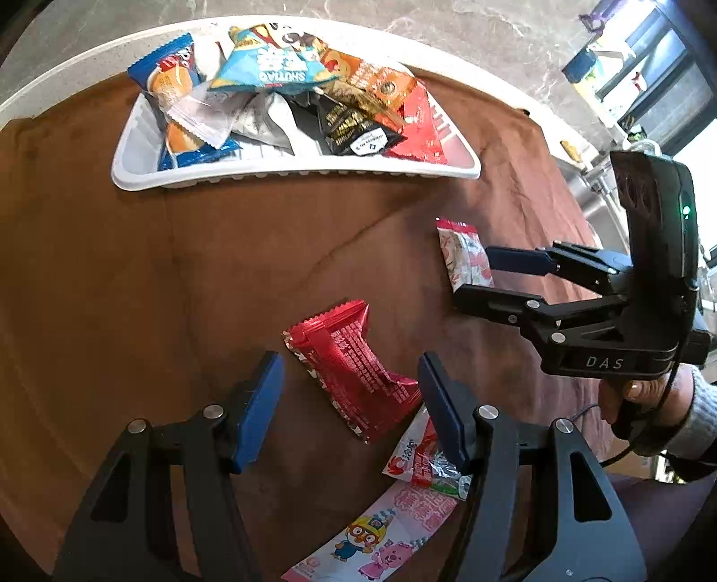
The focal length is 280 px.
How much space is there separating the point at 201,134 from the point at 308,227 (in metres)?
0.09

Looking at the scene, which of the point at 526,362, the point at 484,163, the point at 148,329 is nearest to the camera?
the point at 148,329

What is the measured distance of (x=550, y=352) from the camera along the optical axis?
0.330 feet

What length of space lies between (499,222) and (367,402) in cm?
21.1

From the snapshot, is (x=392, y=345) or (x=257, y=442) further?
(x=392, y=345)

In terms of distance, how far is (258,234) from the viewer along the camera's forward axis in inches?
6.12

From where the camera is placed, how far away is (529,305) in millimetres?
122

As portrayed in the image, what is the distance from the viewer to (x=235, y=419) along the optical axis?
0.232 feet

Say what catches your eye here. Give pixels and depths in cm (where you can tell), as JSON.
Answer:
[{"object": "blue cartoon bag", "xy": [273, 62], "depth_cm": 12.0}, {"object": "blue-and-orange packet", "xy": [167, 75]}, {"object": "red packet", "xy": [355, 371], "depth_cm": 13.0}, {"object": "small red-and-white crinkled wrapper", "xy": [422, 462], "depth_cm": 12.1}]

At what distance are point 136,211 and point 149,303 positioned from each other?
64 mm

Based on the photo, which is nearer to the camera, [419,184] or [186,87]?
[186,87]

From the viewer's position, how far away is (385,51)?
10.00 inches

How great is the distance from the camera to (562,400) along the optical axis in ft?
0.62

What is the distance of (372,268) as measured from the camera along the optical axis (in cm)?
17.1

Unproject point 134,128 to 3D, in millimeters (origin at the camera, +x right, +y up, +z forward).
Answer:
(-143, 106, 121)

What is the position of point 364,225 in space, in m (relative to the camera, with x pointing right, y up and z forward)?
(0.010, 0.042, 0.181)

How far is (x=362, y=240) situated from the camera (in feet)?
0.58

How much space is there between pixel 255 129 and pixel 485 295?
0.585 ft
